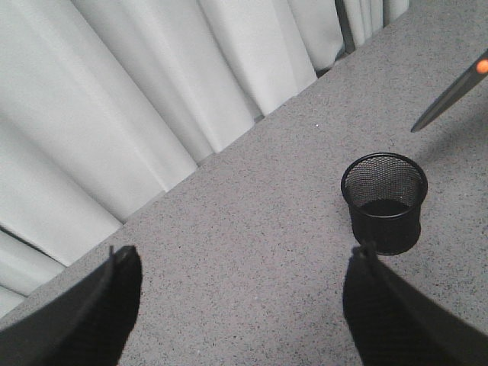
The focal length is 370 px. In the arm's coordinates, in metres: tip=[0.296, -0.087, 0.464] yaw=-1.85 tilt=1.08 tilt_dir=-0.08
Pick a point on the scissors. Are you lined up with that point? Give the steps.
Scissors: at (475, 74)
Where the gripper would land if it went straight down: below the image
Error right in the image: about 0.154 m
Error up in the image: about 0.207 m
Image right, in the arm's axes = (cos(yaw), sin(yaw)) = (cos(-1.85), sin(-1.85)) = (-0.276, -0.961)
Image up, in the arm's axes = (-sin(yaw), cos(yaw)) = (0.961, -0.276)
Move = error right * image right + error up * image up = 0.154 * (-0.276, -0.961) + 0.207 * (0.961, -0.276) = (0.156, -0.205) m
New position = tip + move = (0.296, -0.087) + (0.156, -0.205) = (0.452, -0.292) m
Distance to move = sqrt(0.156^2 + (-0.205)^2) = 0.258 m
Lined up (within 0.02 m)? 0.258 >= 0.02, so no
